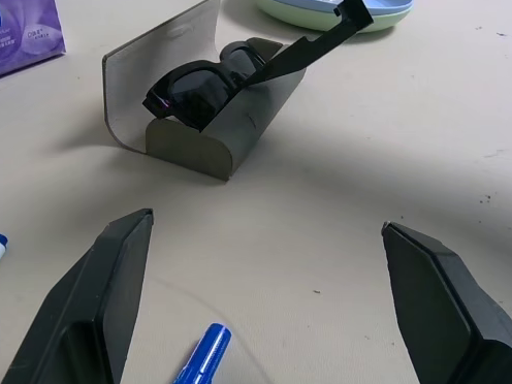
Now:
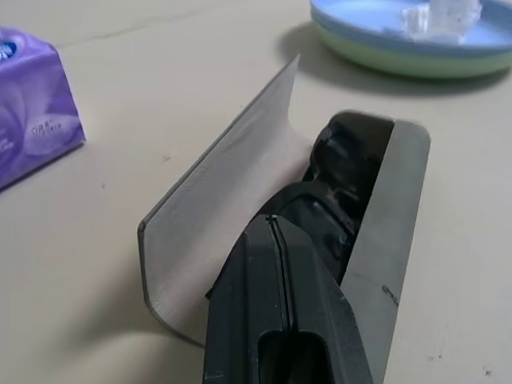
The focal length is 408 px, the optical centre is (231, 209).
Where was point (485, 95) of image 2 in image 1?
[367, 45]
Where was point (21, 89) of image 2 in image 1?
[22, 1]
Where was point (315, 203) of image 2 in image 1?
[213, 73]
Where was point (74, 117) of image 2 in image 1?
[58, 31]
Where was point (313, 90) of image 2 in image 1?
[241, 34]
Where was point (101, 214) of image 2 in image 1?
[77, 92]
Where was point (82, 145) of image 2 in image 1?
[62, 54]
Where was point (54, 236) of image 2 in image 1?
[43, 101]
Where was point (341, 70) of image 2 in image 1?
[266, 23]
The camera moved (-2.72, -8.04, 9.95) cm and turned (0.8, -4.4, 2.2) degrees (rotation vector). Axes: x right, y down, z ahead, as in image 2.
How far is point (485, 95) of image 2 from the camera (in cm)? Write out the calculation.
Same point in image 1: (367, 45)
Lens distortion: small
Corrected for the turn = (367, 45) rotated by (-0.8, 4.4, -2.2) degrees = (395, 41)
Shift in x = 395 - 485 = -90 px
Pixels from centre = 395 - 231 = 164 px
Depth = (focal length * move right - pixels from centre * move ahead) / shift = (408 * (-2.72) - 164 * 9.95) / (-90) = (-1109.76 - 1631.8) / (-90) = -2741.56 / (-90) = 30.5 cm
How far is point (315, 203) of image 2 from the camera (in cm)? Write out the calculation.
Same point in image 1: (213, 73)
Lens distortion: small
Corrected for the turn = (213, 73) rotated by (-0.8, 4.4, -2.2) degrees = (239, 80)
Shift in y = 80 - 203 = -123 px
Pixels from centre = 80 - 209 = -129 px
Depth = (focal length * move down - pixels from centre * move ahead) / shift = (408 * (-8.04) - (-129) * 9.95) / (-123) = (-3280.32 - (-1283.55)) / (-123) = -1996.77 / (-123) = 16.2 cm
